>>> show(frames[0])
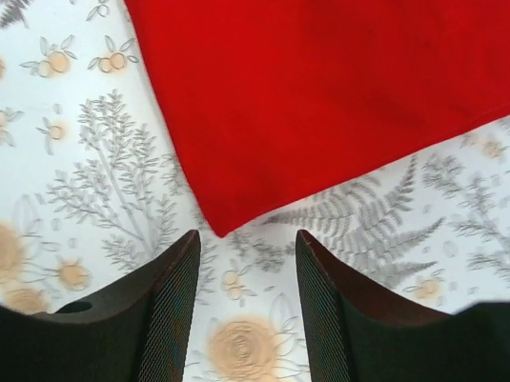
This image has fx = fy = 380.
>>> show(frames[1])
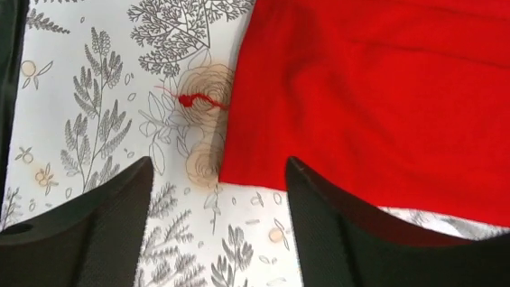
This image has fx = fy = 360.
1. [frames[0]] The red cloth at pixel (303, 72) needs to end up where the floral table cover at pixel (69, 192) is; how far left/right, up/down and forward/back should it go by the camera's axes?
Left 14.4cm, down 7.1cm, forward 1.4cm.
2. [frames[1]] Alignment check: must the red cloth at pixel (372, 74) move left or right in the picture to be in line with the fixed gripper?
Left.
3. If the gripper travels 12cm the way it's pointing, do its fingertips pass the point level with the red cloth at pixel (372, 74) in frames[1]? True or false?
True.
